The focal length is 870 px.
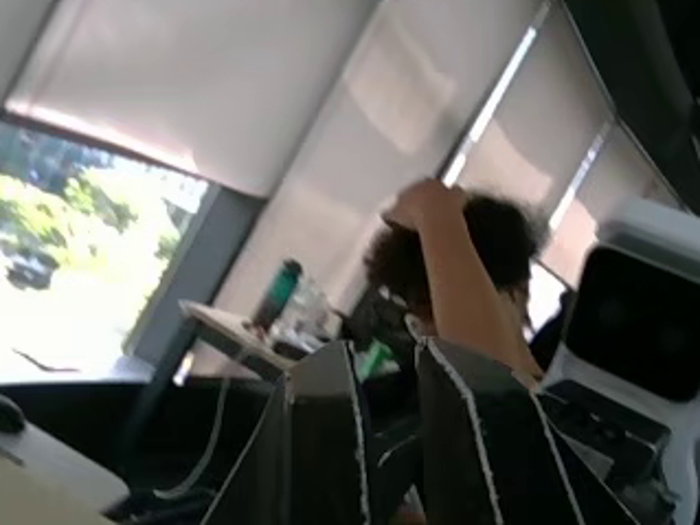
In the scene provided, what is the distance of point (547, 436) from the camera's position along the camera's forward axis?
7.4cm

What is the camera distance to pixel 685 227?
24.2 cm

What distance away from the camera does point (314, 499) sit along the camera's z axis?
65 millimetres

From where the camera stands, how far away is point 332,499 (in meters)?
0.064

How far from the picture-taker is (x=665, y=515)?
234 mm

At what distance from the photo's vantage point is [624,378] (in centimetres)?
25.4

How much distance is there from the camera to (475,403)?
0.251 feet
